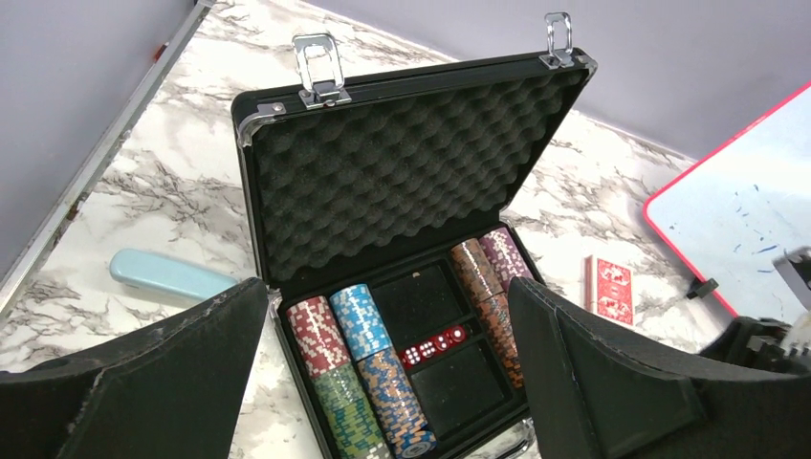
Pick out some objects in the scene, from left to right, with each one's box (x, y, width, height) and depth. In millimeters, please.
light blue case: [109, 249, 129, 52], 362 mm
black poker chip case: [231, 13, 366, 446], 356 mm
poker chip: [286, 296, 63, 82], 371 mm
poker chip: [313, 364, 52, 46], 361 mm
poker chip: [325, 397, 59, 61], 352 mm
poker chip: [330, 284, 62, 77], 396 mm
poker chip: [358, 348, 69, 95], 371 mm
poker chip: [450, 239, 53, 64], 452 mm
poker chip: [479, 228, 54, 64], 478 mm
red playing card deck: [585, 255, 50, 72], 536 mm

